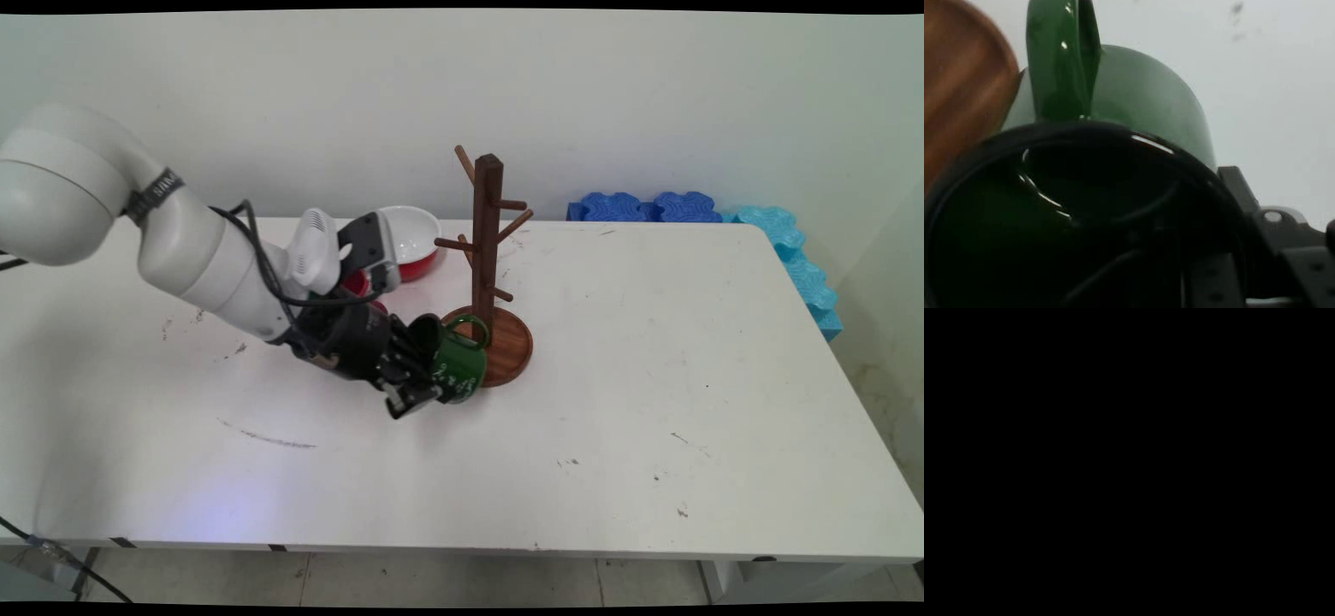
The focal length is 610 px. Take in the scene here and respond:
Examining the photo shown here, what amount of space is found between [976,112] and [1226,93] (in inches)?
5.53

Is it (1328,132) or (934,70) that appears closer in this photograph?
(934,70)

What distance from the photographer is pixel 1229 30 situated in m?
0.367

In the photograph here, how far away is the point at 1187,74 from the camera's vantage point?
35.5 centimetres

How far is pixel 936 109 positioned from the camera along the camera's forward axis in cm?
31.3

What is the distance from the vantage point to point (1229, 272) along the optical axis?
4.91 inches

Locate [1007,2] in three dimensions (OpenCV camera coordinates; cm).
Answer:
(-7.2, -9.0, 36.0)

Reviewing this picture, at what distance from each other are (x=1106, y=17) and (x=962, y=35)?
8.5 cm

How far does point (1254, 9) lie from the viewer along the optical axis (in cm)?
37.3

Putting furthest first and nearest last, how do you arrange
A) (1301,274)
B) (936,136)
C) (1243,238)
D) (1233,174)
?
1. (936,136)
2. (1233,174)
3. (1243,238)
4. (1301,274)

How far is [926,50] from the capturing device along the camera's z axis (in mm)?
322

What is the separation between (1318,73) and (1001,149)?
0.269 meters

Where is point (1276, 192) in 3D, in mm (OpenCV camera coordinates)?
(80, 21, 338)

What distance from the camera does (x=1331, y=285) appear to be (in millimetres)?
115

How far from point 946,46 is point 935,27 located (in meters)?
0.013

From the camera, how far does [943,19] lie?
1.075ft

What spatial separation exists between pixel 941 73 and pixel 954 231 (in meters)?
0.174

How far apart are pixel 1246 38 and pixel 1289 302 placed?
268 mm

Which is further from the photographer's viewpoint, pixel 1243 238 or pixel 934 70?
pixel 934 70

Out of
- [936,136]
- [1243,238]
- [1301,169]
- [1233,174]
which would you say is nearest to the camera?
[1243,238]

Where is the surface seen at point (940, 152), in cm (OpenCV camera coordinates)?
(-9.4, -0.1, 30.7)

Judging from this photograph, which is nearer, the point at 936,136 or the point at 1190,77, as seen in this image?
the point at 936,136

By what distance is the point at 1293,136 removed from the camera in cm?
34.9
